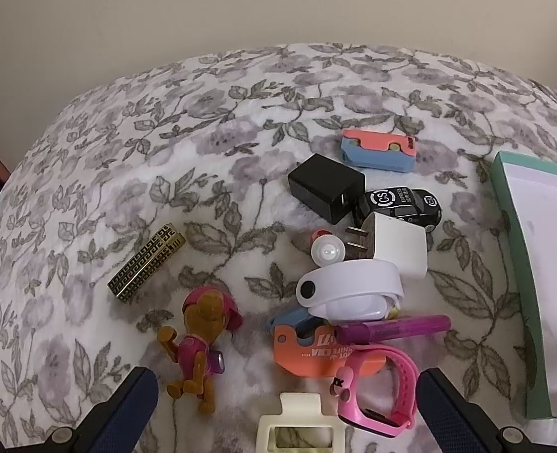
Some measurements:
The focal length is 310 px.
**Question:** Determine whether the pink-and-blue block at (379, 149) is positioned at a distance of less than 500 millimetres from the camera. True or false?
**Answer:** true

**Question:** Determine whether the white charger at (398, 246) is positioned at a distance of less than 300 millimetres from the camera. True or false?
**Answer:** true

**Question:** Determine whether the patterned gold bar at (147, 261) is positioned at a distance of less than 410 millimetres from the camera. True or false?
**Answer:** true

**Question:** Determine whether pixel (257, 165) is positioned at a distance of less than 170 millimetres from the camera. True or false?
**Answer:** false

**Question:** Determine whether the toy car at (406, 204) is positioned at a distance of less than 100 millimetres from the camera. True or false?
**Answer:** false

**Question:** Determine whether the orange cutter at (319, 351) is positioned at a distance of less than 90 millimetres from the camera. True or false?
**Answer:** false

